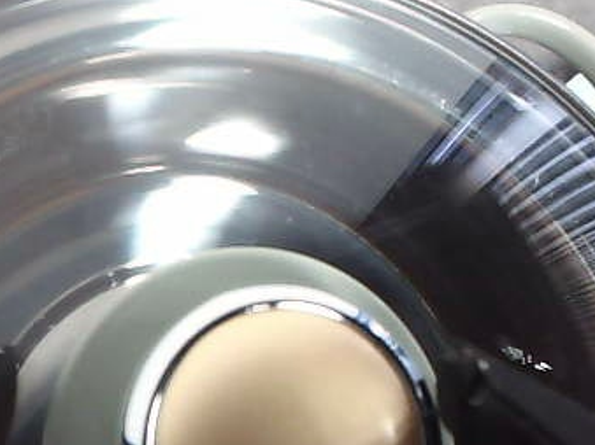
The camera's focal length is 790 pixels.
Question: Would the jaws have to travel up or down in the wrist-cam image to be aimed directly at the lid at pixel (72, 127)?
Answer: In the picture, up.

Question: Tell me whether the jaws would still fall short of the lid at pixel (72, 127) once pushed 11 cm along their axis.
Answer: no

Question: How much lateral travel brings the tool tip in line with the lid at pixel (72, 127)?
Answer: Estimate: 3.7 cm left.

